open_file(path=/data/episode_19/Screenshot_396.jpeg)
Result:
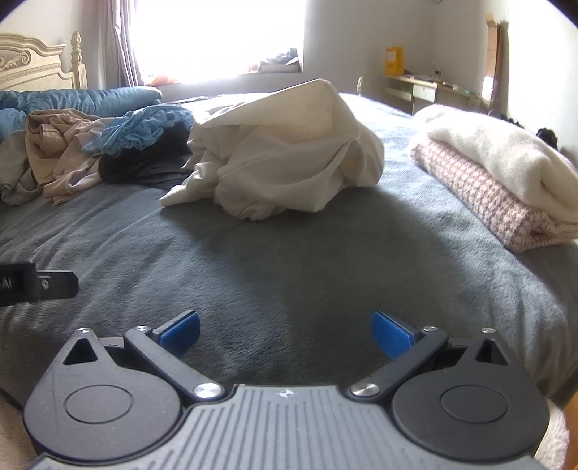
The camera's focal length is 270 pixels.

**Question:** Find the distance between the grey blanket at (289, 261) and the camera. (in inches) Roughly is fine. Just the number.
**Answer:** 9

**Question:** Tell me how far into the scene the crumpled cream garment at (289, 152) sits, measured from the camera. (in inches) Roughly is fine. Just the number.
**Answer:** 10

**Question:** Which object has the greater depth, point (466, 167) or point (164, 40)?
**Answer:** point (164, 40)

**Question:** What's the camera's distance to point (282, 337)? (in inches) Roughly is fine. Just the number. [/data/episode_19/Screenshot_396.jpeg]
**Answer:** 7

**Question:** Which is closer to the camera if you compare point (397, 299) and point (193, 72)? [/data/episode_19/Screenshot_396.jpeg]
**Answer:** point (397, 299)

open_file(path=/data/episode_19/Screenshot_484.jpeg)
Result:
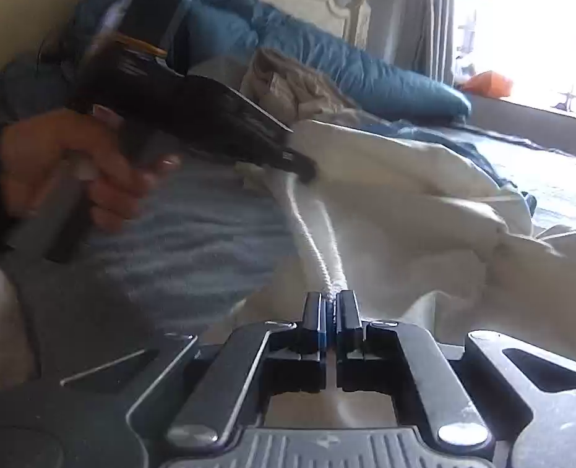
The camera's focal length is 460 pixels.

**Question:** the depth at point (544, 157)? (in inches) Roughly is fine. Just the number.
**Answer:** 51

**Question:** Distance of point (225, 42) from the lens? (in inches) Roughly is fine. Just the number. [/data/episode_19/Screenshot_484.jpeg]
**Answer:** 45

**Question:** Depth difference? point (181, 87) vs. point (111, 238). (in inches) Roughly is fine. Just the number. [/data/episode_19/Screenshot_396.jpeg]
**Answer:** 62

